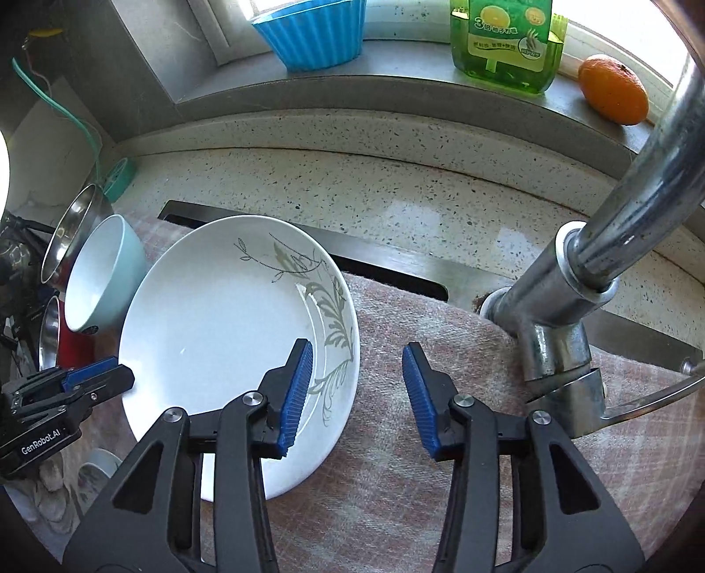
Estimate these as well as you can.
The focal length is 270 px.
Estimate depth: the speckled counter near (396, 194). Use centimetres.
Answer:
22.9cm
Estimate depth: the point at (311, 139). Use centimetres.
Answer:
25.6cm
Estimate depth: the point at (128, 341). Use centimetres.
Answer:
14.8cm
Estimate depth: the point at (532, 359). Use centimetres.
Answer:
10.5cm
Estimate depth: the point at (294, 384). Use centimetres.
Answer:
8.9cm
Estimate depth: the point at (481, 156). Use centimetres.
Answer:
19.7cm
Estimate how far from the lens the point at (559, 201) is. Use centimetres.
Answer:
19.0cm
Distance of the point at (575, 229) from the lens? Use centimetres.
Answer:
7.9cm
